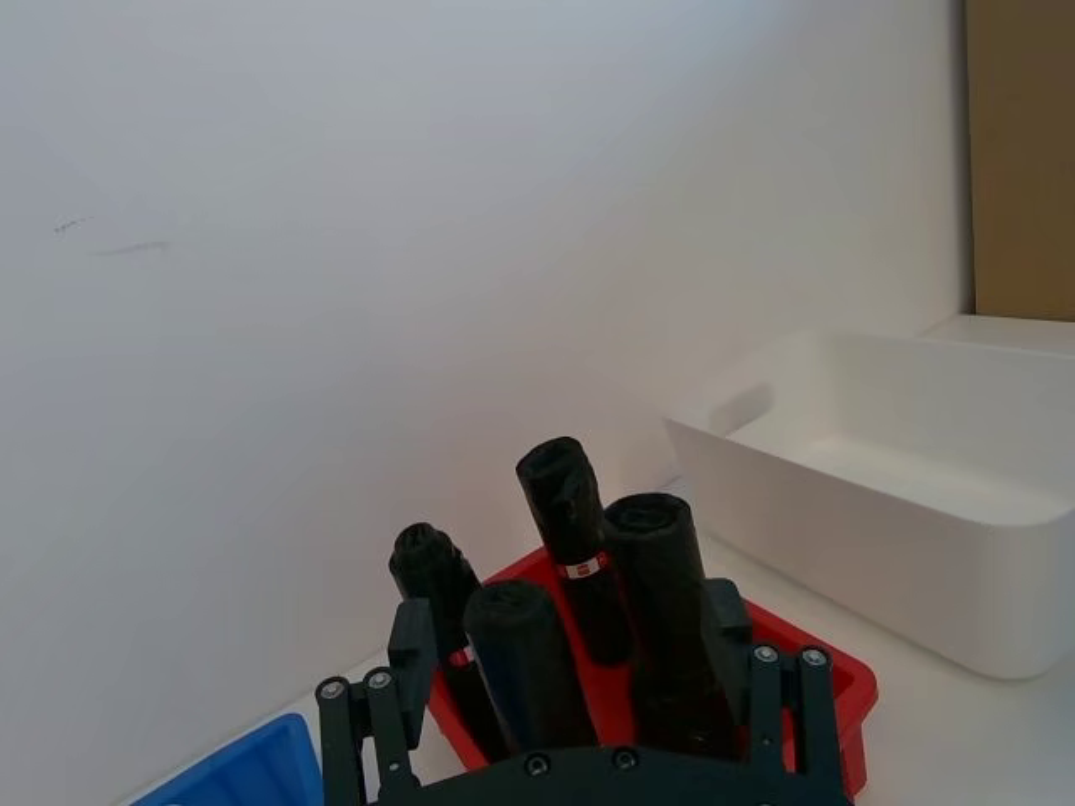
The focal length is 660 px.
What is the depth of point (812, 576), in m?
0.45
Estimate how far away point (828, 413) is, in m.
0.62
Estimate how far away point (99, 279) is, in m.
0.41
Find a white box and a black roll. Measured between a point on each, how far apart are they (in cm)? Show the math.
White box: at (894, 471), depth ~ 56.2 cm
Black roll: at (513, 622), depth ~ 27.3 cm
Gap across the image ~ 31.4 cm
Depth gap = 56.2 - 27.3 = 28.9 cm
Distance = sqrt(gap across the image**2 + depth gap**2) = sqrt(31.4**2 + 28.9**2) = 42.7 cm
